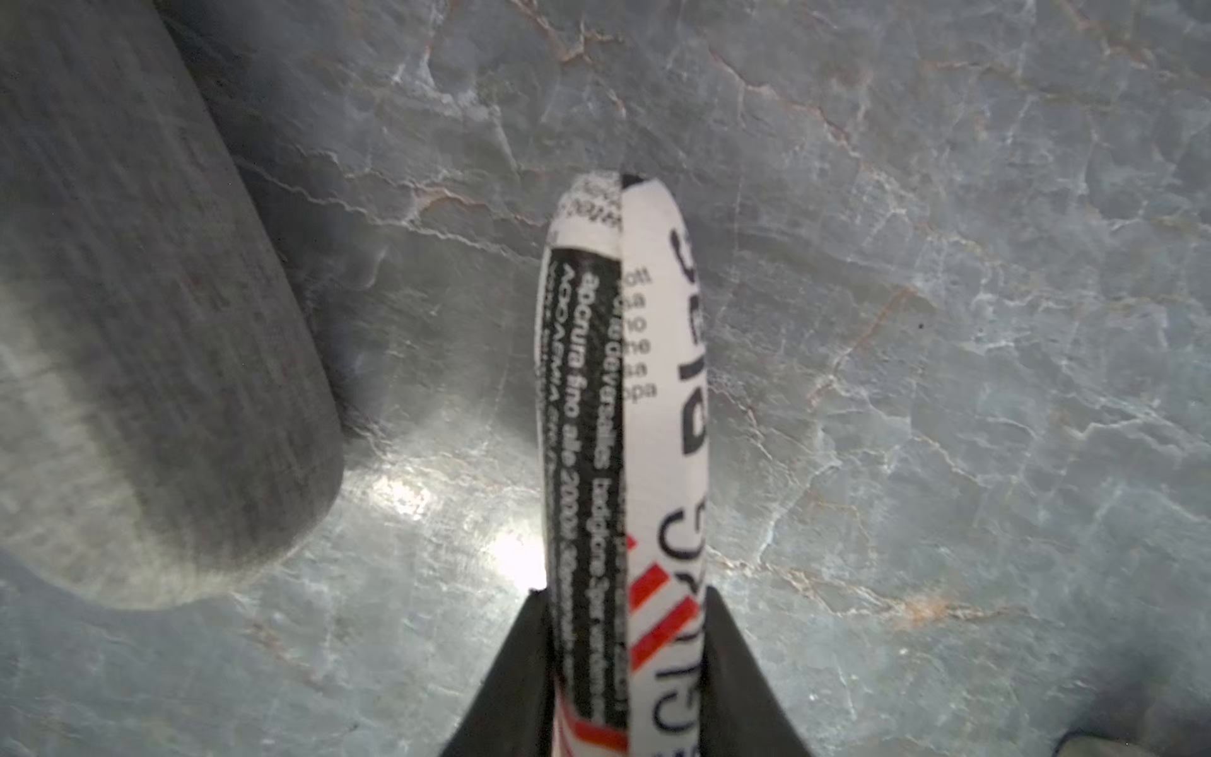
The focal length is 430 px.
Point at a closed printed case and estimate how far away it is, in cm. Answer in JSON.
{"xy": [623, 393], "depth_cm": 6.0}
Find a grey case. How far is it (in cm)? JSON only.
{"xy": [131, 328], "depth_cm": 6.6}
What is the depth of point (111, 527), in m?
0.063
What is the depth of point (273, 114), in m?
0.107
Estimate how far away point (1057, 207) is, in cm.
12.1
